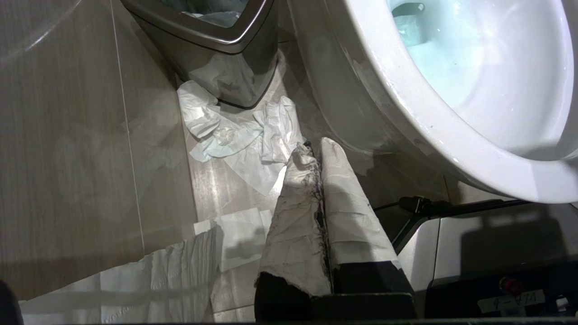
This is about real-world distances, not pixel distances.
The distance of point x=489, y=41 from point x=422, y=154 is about 30 centimetres.
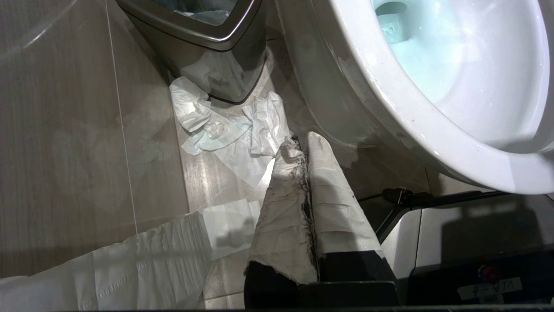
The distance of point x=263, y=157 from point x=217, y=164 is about 11 centimetres.
